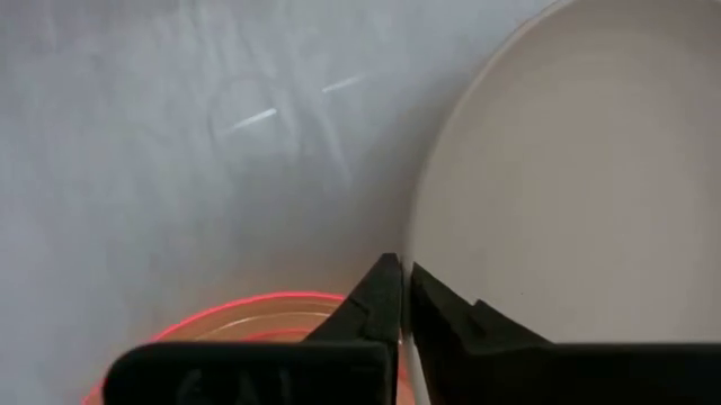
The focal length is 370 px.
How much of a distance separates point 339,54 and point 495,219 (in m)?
0.080

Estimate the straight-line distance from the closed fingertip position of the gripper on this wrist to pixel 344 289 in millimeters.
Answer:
32

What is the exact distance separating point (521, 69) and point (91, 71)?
0.136m

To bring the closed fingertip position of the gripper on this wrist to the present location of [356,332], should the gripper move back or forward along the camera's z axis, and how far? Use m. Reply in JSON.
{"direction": "back", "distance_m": 0.047}

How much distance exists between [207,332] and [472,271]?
9.3 cm

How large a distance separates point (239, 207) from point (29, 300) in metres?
0.068

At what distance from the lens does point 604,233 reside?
142 millimetres

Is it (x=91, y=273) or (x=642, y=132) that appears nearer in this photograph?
(x=91, y=273)

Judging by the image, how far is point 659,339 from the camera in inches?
5.84

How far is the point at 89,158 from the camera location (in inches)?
4.49

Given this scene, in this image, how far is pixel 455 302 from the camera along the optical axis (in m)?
0.074

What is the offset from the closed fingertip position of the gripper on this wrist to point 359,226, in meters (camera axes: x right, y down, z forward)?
(-0.011, -0.011, 0.024)

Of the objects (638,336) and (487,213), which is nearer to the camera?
(487,213)

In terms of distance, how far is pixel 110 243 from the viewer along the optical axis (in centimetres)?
11.6

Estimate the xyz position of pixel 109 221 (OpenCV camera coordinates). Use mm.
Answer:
(-80, 5, 116)

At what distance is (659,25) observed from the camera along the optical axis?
0.421ft

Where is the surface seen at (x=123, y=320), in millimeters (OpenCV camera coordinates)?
(-77, 37, 117)

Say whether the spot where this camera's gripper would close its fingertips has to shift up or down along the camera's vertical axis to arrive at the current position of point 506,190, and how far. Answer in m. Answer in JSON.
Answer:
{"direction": "up", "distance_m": 0.024}

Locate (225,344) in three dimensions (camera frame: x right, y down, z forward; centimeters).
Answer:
(-1.4, 1.4, 3.7)

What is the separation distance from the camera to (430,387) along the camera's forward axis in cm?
7.9

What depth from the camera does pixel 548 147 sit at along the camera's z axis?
0.129m

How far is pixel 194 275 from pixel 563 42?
145mm

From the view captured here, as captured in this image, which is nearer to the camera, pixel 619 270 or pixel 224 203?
pixel 224 203

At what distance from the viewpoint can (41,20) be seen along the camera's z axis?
0.110 m

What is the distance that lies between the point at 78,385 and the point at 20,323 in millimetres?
26
